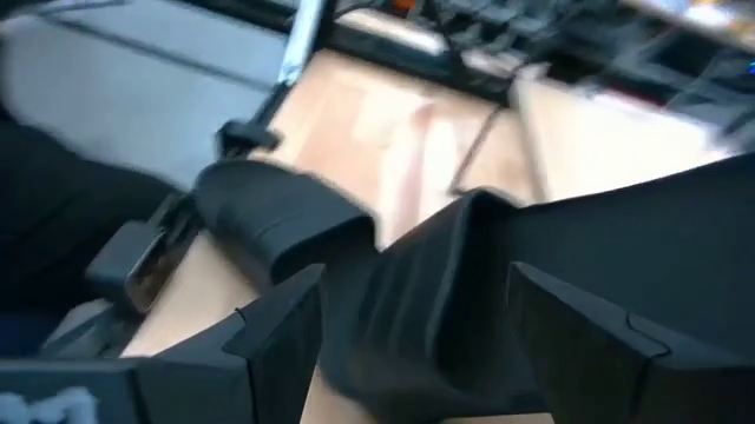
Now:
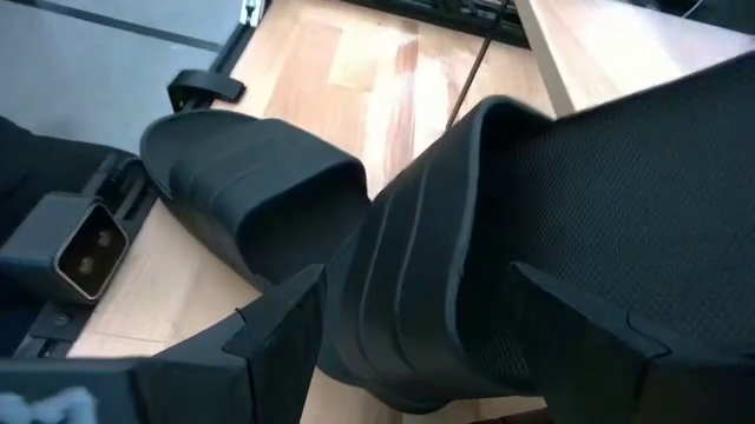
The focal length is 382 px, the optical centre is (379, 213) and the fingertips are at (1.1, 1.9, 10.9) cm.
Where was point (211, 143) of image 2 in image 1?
[253, 190]
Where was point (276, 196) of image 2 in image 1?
[304, 240]
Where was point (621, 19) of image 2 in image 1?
[603, 117]
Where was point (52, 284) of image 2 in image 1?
[120, 296]
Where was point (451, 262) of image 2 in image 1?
[434, 301]
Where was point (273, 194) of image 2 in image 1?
[302, 239]
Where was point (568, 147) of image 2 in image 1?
[535, 227]
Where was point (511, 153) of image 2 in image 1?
[491, 227]
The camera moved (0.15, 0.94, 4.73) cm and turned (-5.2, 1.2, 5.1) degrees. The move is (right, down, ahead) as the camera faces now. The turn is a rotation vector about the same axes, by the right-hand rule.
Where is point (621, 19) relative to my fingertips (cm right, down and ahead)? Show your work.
Match in image 1: (603, 117)
Lens distortion: small
Without the rotation = (603, 117) rotated by (5.2, -1.2, -5.1) degrees = (588, 61)
Parallax in y = 61 - 19 = 42 px
Pixels from centre = 61 - 213 = -152 px
Depth = (focal length * move down - pixels from centre * move ahead) / parallax = (382 * 0.94 - (-152) * 4.73) / 42 = (359.08 - (-718.96)) / 42 = 1078.04 / 42 = 25.7 cm
Right of the camera: about 16.5 cm
Down from the camera: about -13.3 cm
From the fingertips = (right, down, depth) - fingertips = (16.5, -13.3, 25.7) - (1.1, 1.9, 10.9) = (15.4, -15.2, 14.8) cm
Between the fingers? no
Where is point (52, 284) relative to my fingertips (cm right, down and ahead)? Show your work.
Match in image 1: (120, 296)
Lens distortion: small
Without the rotation = (120, 296) rotated by (5.2, -1.2, -5.1) degrees = (120, 284)
Parallax in x = 120 - 52 = 68 px
Pixels from centre = 120 - 379 = -259 px
Depth = (focal length * move right - pixels from centre * move ahead) / parallax = (382 * 0.15 - (-259) * 4.73) / 68 = (57.3 - (-1225.07)) / 68 = 1282.37 / 68 = 18.9 cm
Right of the camera: about -16.4 cm
Down from the camera: about 3.6 cm
From the fingertips = (right, down, depth) - fingertips = (-16.4, 3.6, 18.9) - (1.1, 1.9, 10.9) = (-17.5, 1.7, 8.0) cm
Between the fingers? no
